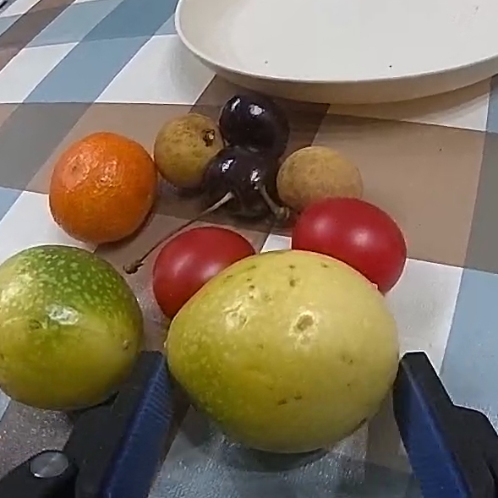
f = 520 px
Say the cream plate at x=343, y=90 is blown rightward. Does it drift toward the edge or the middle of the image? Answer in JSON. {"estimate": "the edge"}
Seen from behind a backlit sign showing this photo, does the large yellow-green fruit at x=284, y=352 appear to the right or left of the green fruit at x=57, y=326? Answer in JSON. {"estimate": "left"}
